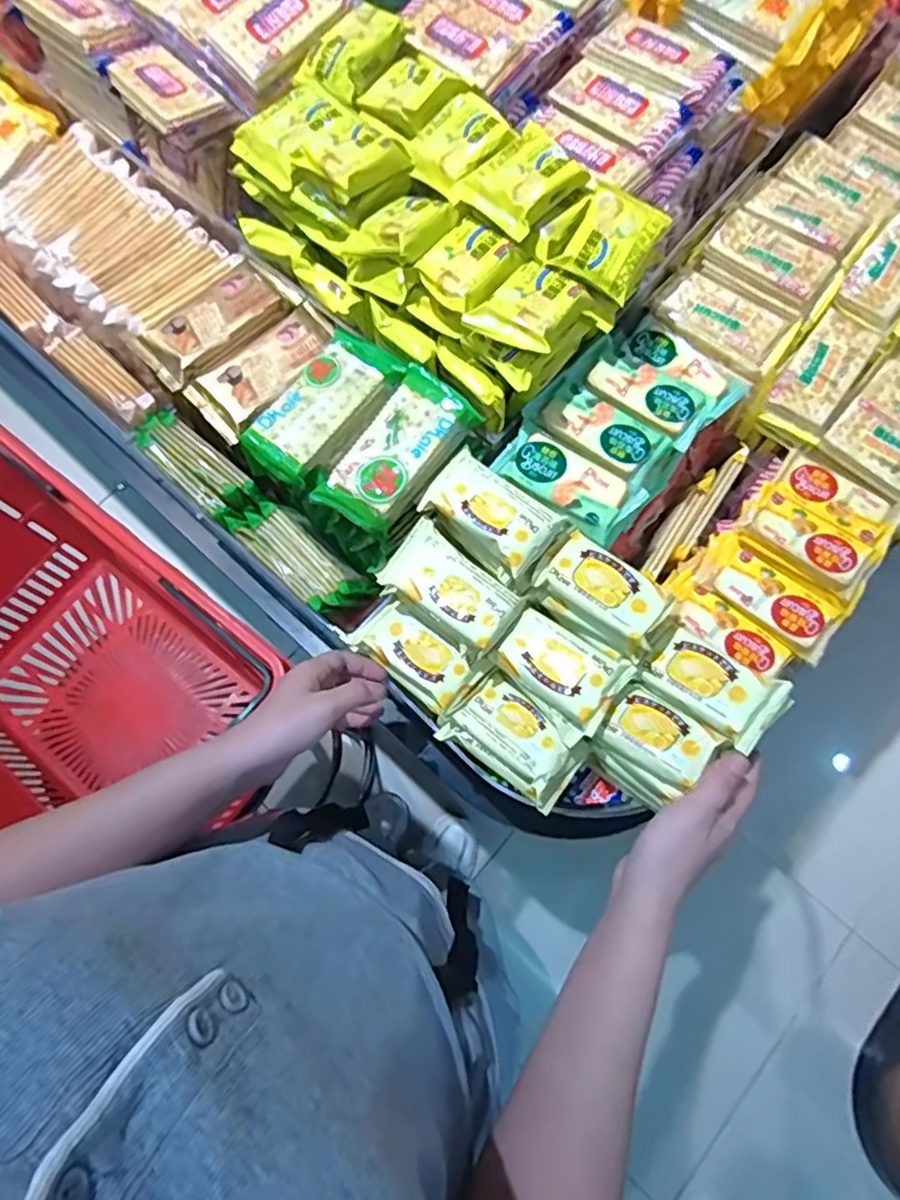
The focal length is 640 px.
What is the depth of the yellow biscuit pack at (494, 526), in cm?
47.3
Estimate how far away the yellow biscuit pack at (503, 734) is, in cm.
50.2
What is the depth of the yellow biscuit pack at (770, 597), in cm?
51.8
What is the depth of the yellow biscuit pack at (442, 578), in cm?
48.0
